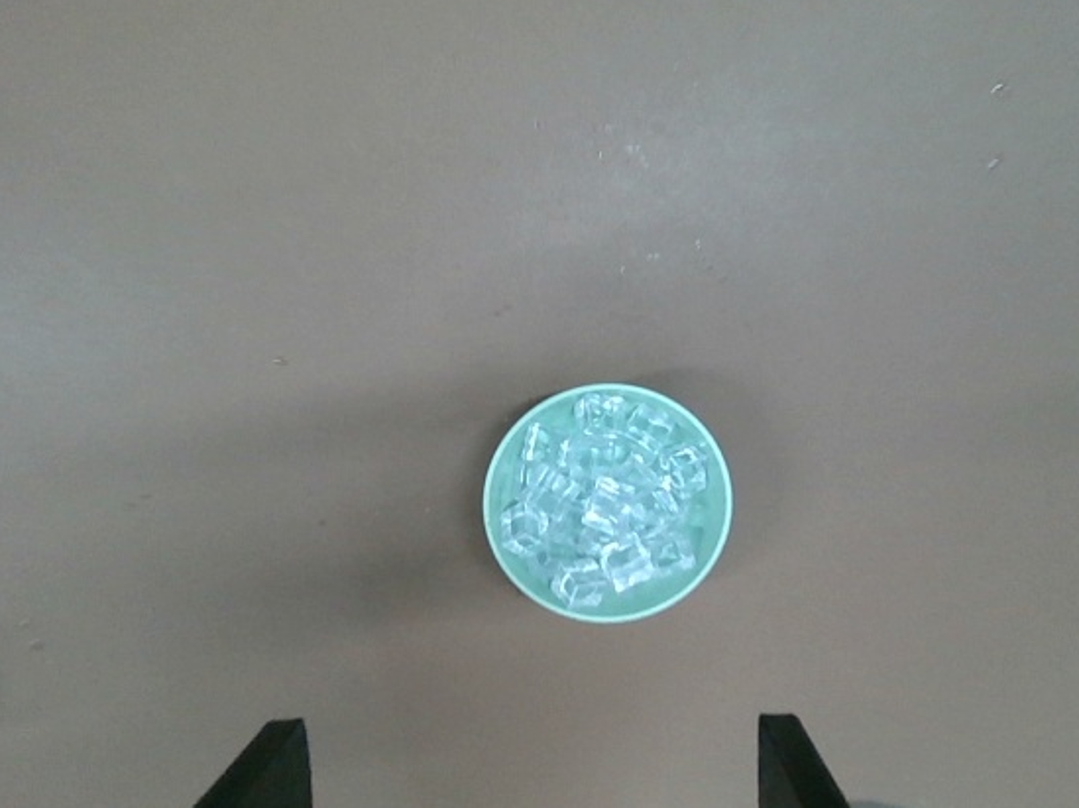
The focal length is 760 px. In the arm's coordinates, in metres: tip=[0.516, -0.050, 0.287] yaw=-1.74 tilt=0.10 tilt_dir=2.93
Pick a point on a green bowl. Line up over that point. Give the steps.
Green bowl: at (647, 598)
Where the gripper would land: (561, 459)
Offset right in the image ≈ 0.047 m
Offset up in the image ≈ -0.079 m
Image right, in the arm's axes = (cos(yaw), sin(yaw)) = (cos(-1.74), sin(-1.74)) = (-0.168, -0.986)
Image up, in the arm's axes = (-sin(yaw), cos(yaw)) = (0.986, -0.168)
Move = offset right · image right + offset up · image up = 0.047 · (-0.168, -0.986) + (-0.079) · (0.986, -0.168) = (-0.086, -0.033) m
New position = tip + move = (0.516, -0.050) + (-0.086, -0.033) = (0.430, -0.083) m
Length of the move = √((-0.086)² + (-0.033)²) = 0.092 m
Lined up before the move (within 0.02 m)? 0.092 ≥ 0.02, so no
